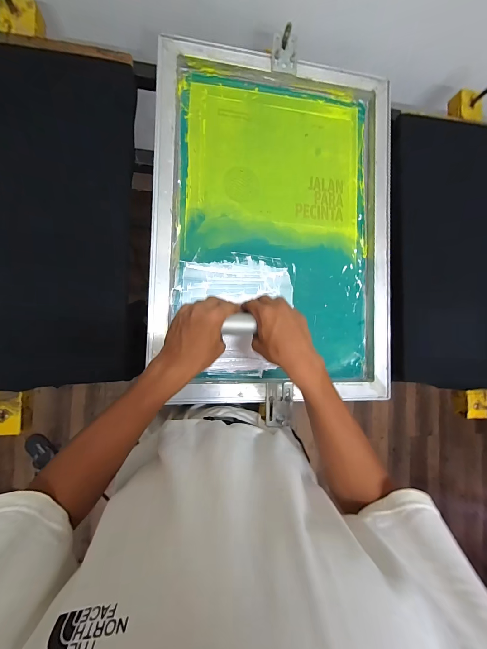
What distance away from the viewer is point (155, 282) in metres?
0.47

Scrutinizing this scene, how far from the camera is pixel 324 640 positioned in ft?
0.50

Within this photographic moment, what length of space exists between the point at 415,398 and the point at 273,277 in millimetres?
1428

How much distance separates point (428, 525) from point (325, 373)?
180mm

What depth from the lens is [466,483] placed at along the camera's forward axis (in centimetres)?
162.6

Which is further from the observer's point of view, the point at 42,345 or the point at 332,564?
the point at 42,345

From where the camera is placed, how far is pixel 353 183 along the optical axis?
572 mm

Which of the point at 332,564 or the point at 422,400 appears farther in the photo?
the point at 422,400

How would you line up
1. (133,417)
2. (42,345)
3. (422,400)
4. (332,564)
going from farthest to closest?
(422,400) → (42,345) → (133,417) → (332,564)

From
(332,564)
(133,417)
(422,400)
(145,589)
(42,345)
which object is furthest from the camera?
(422,400)

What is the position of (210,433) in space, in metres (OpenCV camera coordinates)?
(-0.044, 0.146, 0.361)

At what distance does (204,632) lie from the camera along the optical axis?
0.493 ft

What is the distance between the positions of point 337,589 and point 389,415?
1.57 m

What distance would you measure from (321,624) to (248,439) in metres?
0.22

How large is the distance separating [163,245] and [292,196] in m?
0.28

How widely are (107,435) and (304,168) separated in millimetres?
579

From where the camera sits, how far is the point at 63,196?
0.51m

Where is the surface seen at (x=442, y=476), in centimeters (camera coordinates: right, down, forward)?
(118.5, 90.4, 161.3)

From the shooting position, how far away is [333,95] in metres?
0.57

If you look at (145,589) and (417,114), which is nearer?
(145,589)

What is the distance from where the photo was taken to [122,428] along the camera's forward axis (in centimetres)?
30.6

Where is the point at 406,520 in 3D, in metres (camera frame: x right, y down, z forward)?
(0.173, 0.207, 0.287)

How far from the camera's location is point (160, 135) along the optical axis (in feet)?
1.58
